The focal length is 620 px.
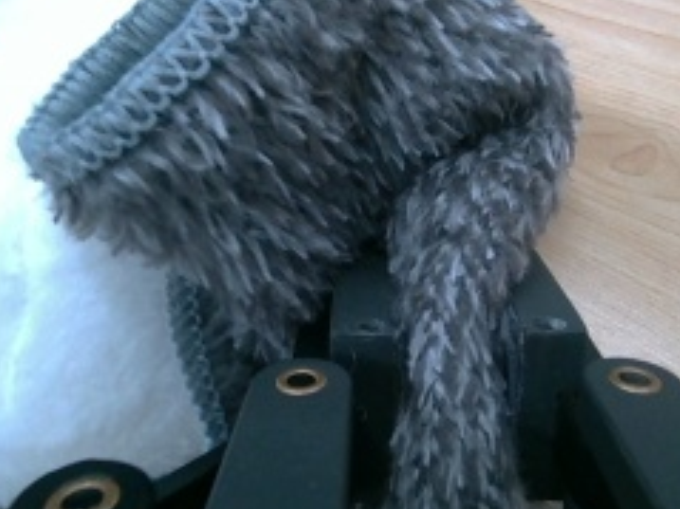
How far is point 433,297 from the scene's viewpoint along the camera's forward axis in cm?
8.4

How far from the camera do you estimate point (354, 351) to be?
0.260 ft

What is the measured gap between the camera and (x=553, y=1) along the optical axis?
0.247m

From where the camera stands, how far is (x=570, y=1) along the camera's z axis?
24.4cm

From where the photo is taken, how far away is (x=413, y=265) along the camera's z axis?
89 millimetres

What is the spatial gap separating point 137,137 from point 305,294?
0.109ft

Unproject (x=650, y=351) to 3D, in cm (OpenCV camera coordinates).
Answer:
(8.4, 2.6, 16.2)

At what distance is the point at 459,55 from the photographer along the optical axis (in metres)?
0.096

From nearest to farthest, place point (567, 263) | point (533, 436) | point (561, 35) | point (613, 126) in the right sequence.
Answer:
1. point (533, 436)
2. point (567, 263)
3. point (613, 126)
4. point (561, 35)

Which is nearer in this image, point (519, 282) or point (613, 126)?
point (519, 282)

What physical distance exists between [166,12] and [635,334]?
0.469 feet

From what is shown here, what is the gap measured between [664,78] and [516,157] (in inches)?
5.83

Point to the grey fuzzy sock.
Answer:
(348,149)

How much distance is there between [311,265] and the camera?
0.316 ft

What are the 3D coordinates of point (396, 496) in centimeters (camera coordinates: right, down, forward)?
(0.7, 3.0, 7.6)

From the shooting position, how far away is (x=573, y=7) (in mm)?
242
